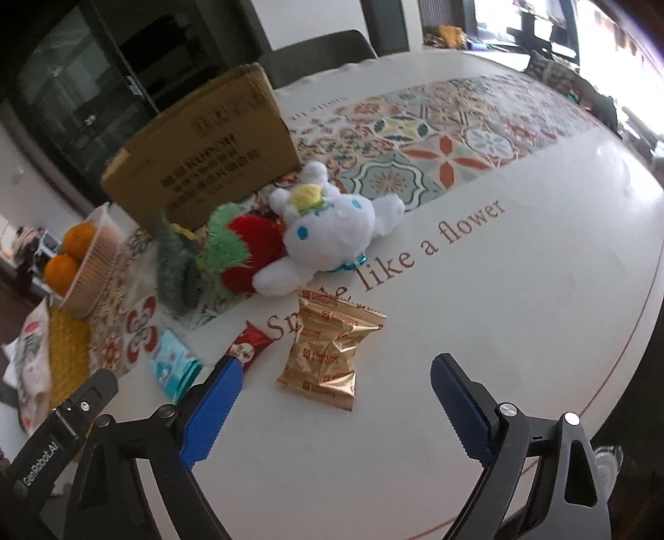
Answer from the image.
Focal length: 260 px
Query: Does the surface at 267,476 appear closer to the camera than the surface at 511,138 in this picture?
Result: Yep.
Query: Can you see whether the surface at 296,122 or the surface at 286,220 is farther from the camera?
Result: surface at 296,122
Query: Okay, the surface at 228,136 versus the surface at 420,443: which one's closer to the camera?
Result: surface at 420,443
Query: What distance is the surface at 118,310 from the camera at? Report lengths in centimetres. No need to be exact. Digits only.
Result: 30
